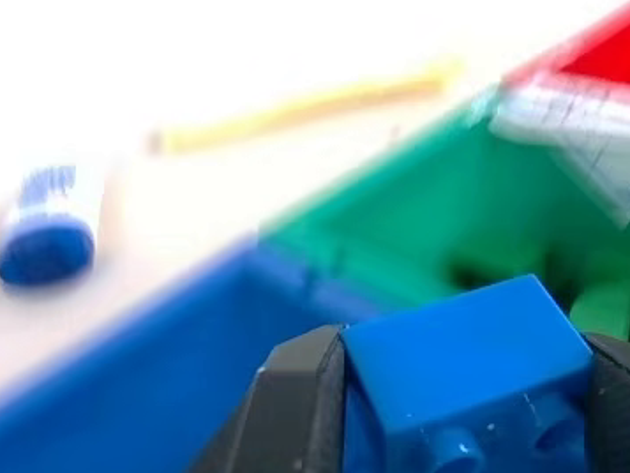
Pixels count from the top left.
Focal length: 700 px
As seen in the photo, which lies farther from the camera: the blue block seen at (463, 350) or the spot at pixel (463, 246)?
My answer is the spot at pixel (463, 246).
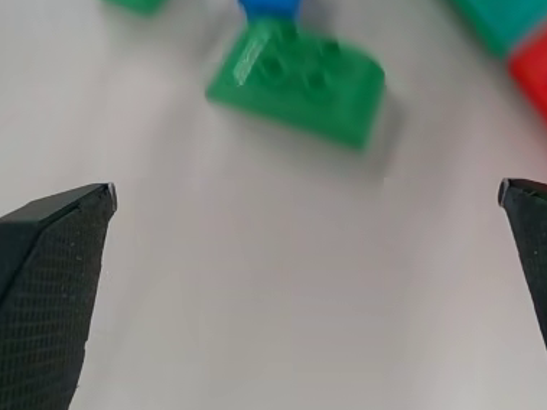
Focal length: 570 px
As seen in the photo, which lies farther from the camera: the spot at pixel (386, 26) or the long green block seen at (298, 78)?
My answer is the spot at pixel (386, 26).
